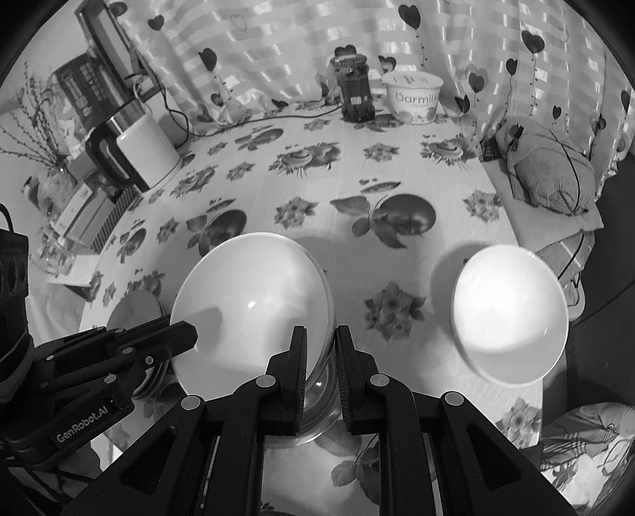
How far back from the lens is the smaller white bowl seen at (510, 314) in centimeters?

~16.6 cm

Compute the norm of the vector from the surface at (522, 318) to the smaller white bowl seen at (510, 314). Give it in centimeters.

~1.3 cm

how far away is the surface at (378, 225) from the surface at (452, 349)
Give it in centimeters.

~15.6 cm

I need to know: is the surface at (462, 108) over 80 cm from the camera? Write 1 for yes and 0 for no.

0

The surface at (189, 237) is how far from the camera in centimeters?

~34.5 cm

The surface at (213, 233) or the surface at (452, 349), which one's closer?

the surface at (452, 349)

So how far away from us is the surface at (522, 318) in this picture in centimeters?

~15.7 cm

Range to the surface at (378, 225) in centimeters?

~26.9 cm

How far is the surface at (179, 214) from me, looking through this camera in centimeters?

~38.7 cm

